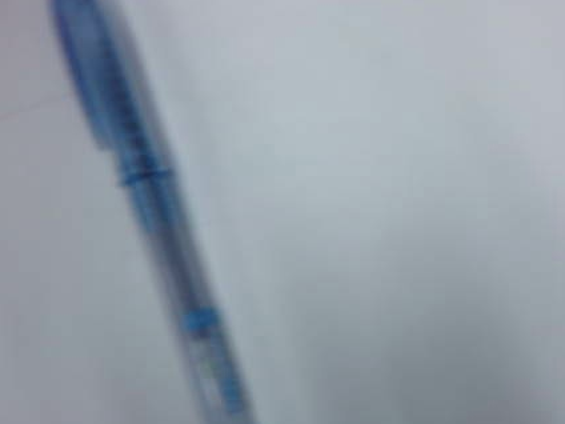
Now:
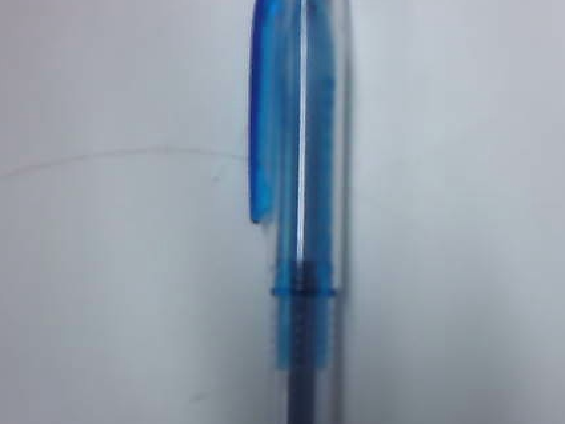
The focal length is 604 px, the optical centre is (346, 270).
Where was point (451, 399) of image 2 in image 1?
[305, 240]
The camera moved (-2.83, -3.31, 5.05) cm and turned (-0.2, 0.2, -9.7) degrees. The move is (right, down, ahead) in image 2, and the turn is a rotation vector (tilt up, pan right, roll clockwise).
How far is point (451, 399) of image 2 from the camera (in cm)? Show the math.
In image 1: (305, 240)
Lens distortion: small
With the camera's turn undone = (305, 240) rotated by (0.2, -0.2, 9.7) degrees = (309, 231)
Parallax in y = 231 - 399 = -168 px
Pixels from centre = 231 - 270 = -39 px
Depth = (focal length * move down - pixels from centre * move ahead) / parallax = (604 * (-3.31) - (-39) * 5.05) / (-168) = (-1999.24 - (-196.95)) / (-168) = -1802.29 / (-168) = 10.7 cm
